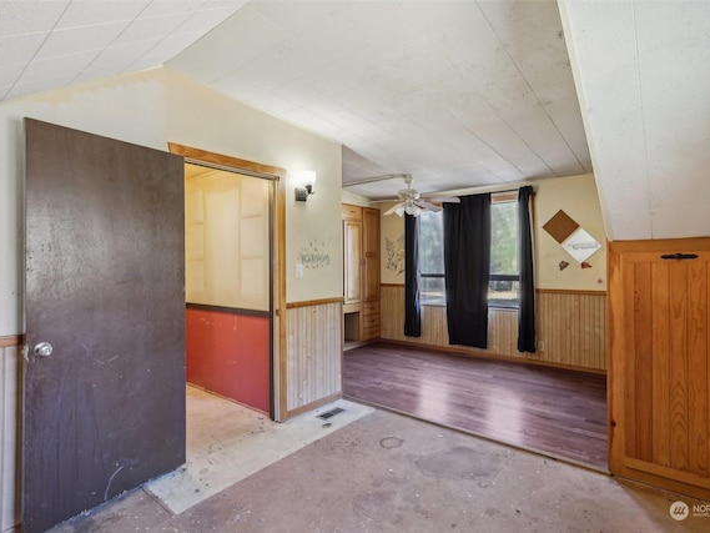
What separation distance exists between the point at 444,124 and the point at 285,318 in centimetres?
208

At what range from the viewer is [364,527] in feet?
6.25

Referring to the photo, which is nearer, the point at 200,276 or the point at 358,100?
the point at 358,100

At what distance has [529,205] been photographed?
495 centimetres

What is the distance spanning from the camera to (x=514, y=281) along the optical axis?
522 centimetres

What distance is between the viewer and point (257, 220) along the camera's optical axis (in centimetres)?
337

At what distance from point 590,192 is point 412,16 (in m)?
3.85

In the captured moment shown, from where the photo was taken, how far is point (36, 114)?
6.36ft

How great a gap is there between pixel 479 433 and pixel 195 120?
3.06m

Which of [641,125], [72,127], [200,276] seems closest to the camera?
[641,125]

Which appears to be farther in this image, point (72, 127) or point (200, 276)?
point (200, 276)

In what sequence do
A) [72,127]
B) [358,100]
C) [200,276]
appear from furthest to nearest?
[200,276] → [358,100] → [72,127]

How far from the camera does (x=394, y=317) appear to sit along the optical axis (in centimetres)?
643

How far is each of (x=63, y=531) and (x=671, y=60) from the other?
11.0ft

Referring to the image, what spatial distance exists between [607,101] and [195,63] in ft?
7.30

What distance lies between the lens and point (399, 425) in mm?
3092

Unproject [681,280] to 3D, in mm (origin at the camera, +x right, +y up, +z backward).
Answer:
(1832, -77, -2086)

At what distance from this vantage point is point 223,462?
2.56m

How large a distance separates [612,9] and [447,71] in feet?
3.70

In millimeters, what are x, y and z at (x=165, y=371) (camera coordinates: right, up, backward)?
(-1168, -647, -2372)

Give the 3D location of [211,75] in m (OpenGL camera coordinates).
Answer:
(-0.92, 1.23, -2.47)

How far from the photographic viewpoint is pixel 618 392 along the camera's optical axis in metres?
2.27

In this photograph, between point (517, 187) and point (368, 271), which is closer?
point (517, 187)
